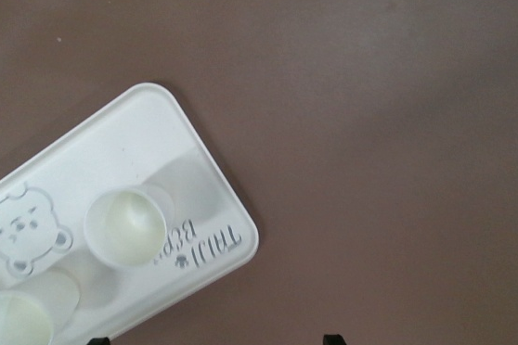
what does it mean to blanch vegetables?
boil briefly, then chill in ice water
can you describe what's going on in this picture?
a pale tray with a cartoon animal and some lettering sits on a plain brown surface. two light-coloured cups are on it, one of them cut off by the edge of the photo. the rest of the surface is mostly empty.
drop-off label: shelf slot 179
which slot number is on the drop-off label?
the drop-off label says slot 179.
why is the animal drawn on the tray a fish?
it's not a fish, the drawing on the tray looks like a bear.
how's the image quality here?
a bit soft and dim
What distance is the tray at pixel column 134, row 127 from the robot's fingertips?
Distance is 28.6cm.
